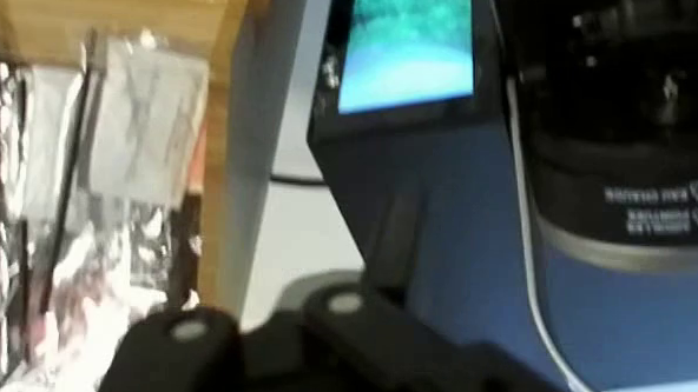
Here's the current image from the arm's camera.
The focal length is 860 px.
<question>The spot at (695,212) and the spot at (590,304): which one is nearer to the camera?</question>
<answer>the spot at (695,212)</answer>
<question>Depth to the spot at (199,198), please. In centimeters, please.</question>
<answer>around 37.2 centimetres</answer>
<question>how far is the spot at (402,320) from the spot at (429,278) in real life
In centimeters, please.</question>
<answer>around 29.4 centimetres</answer>
